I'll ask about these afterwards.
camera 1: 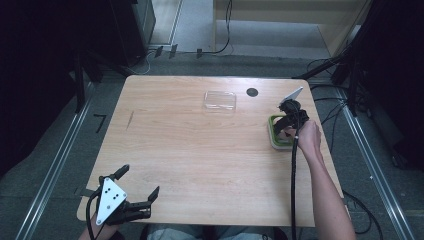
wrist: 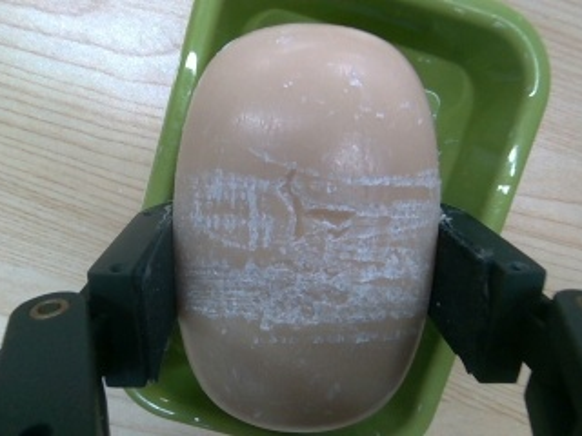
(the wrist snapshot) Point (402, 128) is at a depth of 8 cm.
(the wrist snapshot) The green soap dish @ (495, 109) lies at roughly 11 cm from the camera.
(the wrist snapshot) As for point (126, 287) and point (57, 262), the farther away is point (57, 262).
